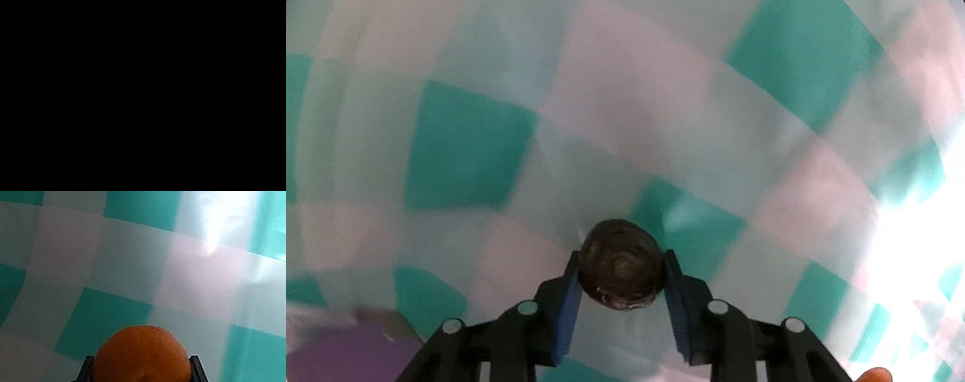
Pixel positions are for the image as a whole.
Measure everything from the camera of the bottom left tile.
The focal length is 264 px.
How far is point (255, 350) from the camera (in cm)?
16.1
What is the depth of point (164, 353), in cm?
10.7
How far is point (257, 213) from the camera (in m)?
0.17
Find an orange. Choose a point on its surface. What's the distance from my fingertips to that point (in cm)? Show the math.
Where the fingertips would meet: at (146, 373), depth ≈ 12.9 cm
Orange: at (142, 372), depth ≈ 10.3 cm
Ahead = object depth - fingertip depth = 10.3 - 12.9 = -2.6 cm
Right of the fingertips ≈ -0.2 cm
Down from the fingertips ≈ -0.8 cm
Total distance = √(ahead² + right² + down²) = √((-2.6)² + (-0.2)² + (-0.8)²) = 2.7 cm
